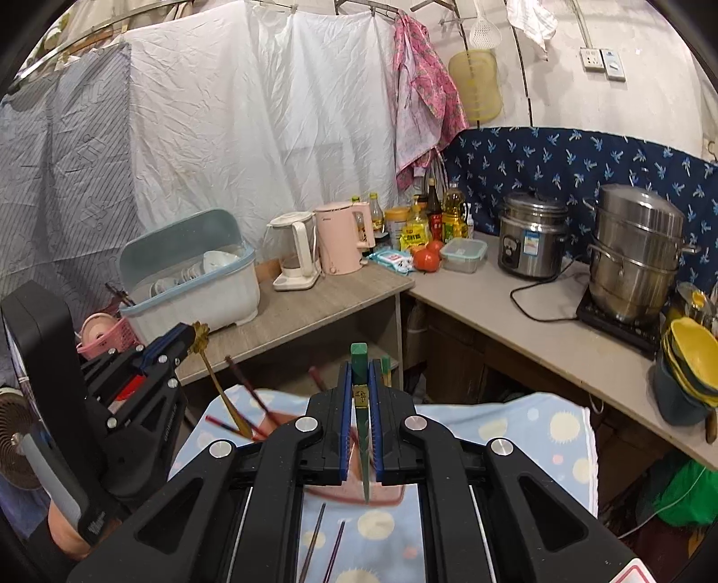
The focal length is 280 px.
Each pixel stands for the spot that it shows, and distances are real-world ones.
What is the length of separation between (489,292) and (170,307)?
0.885 metres

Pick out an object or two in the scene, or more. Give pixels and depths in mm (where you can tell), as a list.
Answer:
- L-shaped counter (516, 332): 607 mm
- stacked steel steamer (637, 251)
- green chopstick (363, 412)
- lidded dish box (193, 287): 588 mm
- dotted blue cloth (538, 430): 366 mm
- gold-coloured utensil (238, 419)

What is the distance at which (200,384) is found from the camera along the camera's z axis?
0.654 m

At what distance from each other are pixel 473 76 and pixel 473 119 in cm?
23.1

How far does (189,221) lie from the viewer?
2.142ft

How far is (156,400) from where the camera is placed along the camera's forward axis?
0.402 feet

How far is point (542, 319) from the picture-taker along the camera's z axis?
2.056 feet

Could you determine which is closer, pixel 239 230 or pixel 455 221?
pixel 239 230

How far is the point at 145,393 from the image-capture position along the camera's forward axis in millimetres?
120

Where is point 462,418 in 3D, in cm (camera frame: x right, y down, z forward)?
(17.5, 20.2, 43.0)

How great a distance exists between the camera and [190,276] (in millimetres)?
710

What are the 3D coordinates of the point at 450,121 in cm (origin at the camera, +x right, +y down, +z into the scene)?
(41.3, -83.2, 103.9)

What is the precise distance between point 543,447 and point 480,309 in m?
0.437

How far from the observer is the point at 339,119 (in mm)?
918

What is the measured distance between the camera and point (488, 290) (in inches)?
31.18

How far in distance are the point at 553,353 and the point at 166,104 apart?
1272 millimetres

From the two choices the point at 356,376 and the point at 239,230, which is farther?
the point at 239,230

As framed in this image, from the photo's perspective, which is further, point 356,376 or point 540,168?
point 540,168
